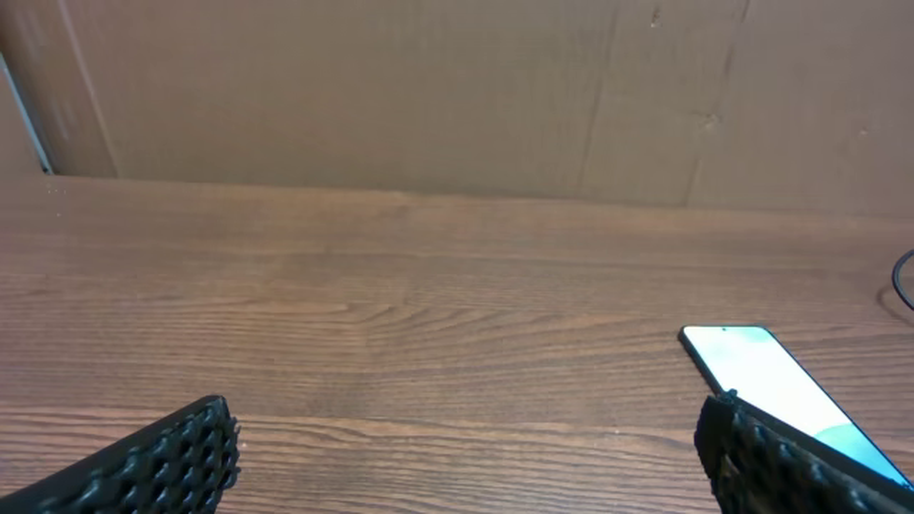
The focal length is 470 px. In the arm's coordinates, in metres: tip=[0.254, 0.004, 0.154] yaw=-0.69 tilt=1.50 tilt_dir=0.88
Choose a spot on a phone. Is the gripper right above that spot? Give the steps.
Phone: pixel (764, 377)
Where the gripper would land: below the image
Gap right in the image ≈ 0.234 m
Gap up in the image ≈ 0.180 m
Image right, in the arm's axes = (cos(yaw), sin(yaw)) = (cos(-0.69), sin(-0.69)) = (0.771, -0.637)
Image up, in the arm's axes = (-sin(yaw), cos(yaw)) = (0.637, 0.771)
Move = gap right × image right + gap up × image up = 0.234 × (0.771, -0.637) + 0.180 × (0.637, 0.771) = (0.295, -0.010) m
New position = tip + move = (0.254, 0.004) + (0.295, -0.010) = (0.549, -0.006) m
Length of the move = √(0.295² + (-0.010)²) = 0.295 m
Lined up (within 0.02 m)? 0.295 ≥ 0.02, so no
